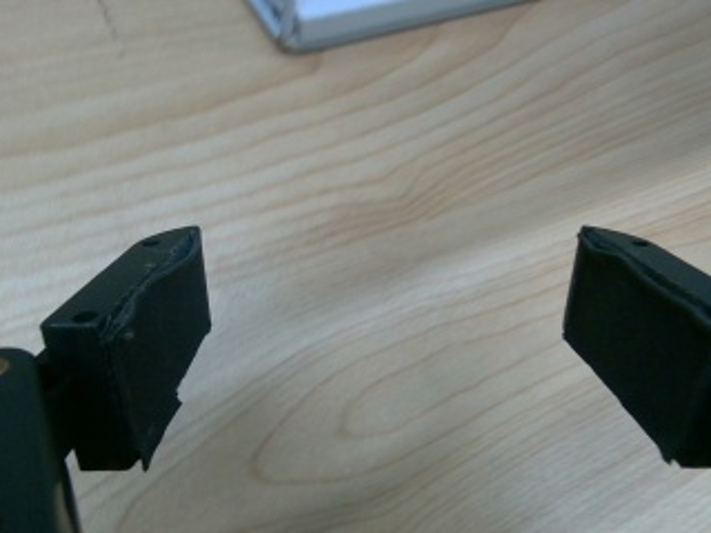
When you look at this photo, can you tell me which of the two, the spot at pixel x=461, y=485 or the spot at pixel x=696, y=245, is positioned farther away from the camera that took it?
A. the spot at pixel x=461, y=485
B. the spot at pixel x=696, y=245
B. the spot at pixel x=696, y=245
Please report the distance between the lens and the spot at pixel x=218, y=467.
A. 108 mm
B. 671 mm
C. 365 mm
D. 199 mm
A. 108 mm
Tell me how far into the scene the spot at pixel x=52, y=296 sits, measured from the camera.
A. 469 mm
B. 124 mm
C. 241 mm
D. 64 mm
B. 124 mm
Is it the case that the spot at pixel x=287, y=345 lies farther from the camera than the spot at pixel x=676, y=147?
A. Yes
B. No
B. No
